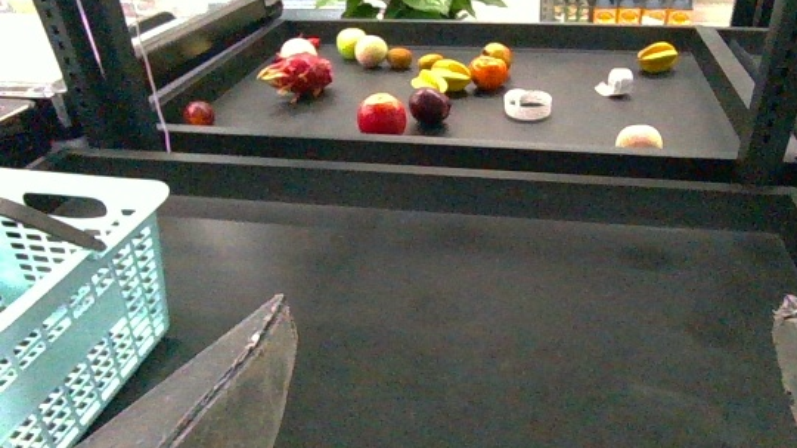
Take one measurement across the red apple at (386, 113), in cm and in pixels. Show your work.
Actual size ≈ 8.8 cm
Endpoints: (357, 113), (405, 113)
Apparent size = 405 - 357 = 48 px
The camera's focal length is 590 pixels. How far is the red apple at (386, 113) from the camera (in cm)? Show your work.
Depth = focal length × actual size / apparent size = 590 × 8.8 / 48 = 108.2 cm
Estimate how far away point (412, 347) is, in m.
0.67
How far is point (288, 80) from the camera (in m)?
1.24
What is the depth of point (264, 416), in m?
0.09
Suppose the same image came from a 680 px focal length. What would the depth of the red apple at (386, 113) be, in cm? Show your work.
Depth = focal length × actual size / apparent size = 680 × 8.8 / 48 = 124.7 cm
